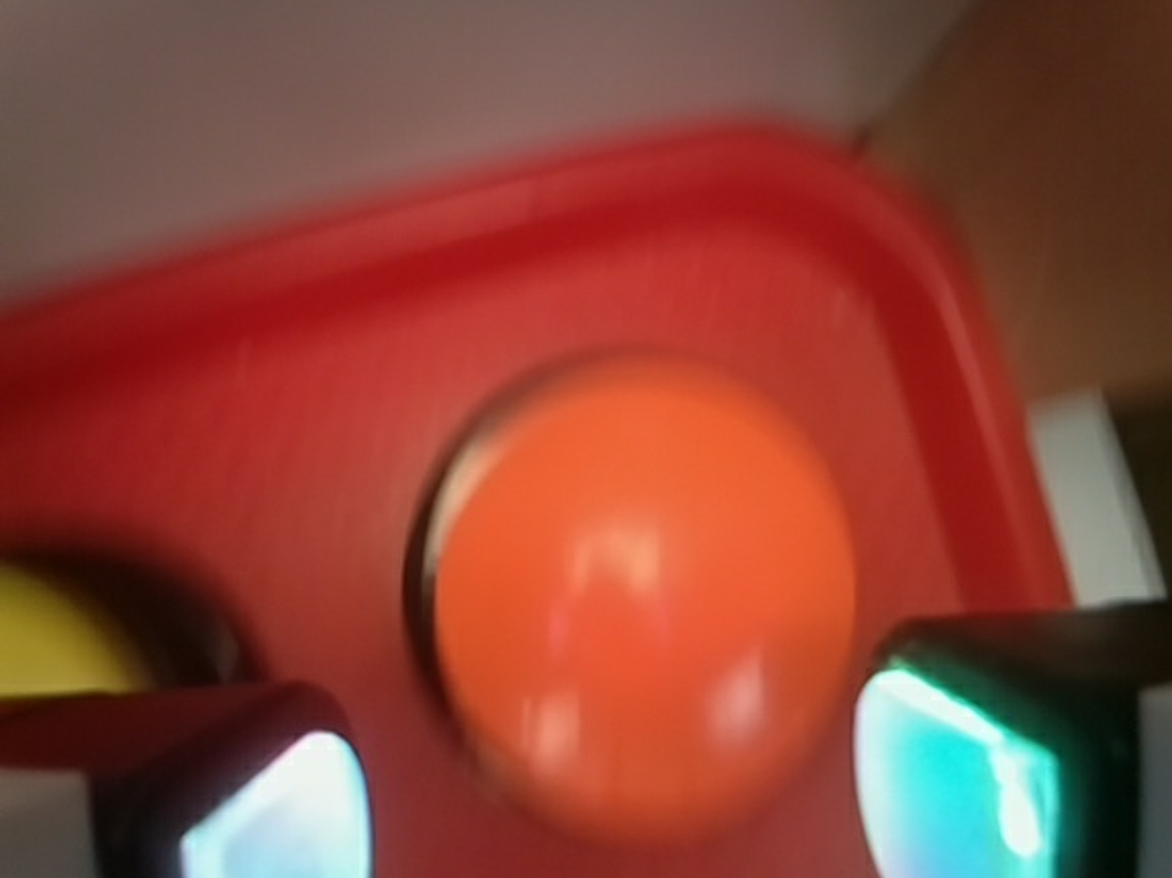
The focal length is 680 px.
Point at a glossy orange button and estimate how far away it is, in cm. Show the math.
Position in the image: (642, 548)
Endpoints: (436, 607), (852, 590)
Apparent span = √((852 - 436)² + (607 - 590)²) = 416 px
True span ≈ 6.8 cm
Distance from the camera = focal length × true span / apparent span = 680 × 6.8 / 416 = 11.1 cm
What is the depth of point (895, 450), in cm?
15.7
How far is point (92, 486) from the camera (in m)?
0.131
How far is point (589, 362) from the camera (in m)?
0.149
